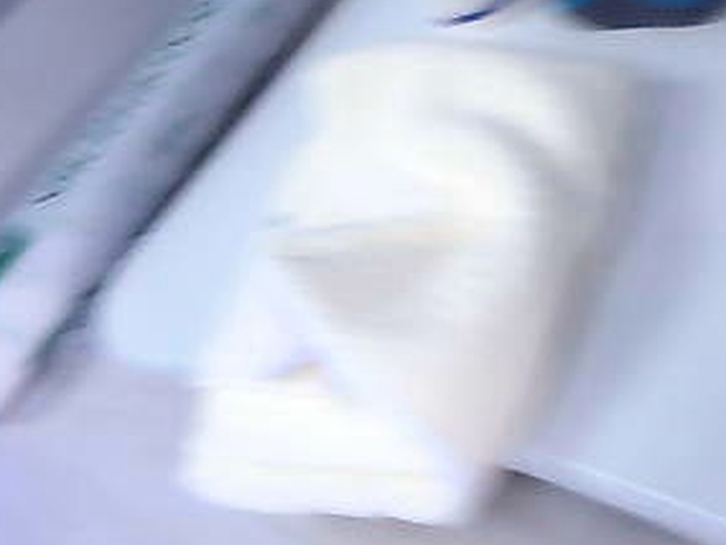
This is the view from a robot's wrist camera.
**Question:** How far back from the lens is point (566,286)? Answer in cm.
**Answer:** around 41 cm

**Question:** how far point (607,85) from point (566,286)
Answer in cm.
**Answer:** around 9 cm

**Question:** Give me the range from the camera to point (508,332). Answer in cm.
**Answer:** around 40 cm

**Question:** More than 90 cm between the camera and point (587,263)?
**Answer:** no

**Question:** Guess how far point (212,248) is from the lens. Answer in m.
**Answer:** around 0.59 m

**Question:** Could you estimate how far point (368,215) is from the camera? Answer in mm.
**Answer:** around 463 mm

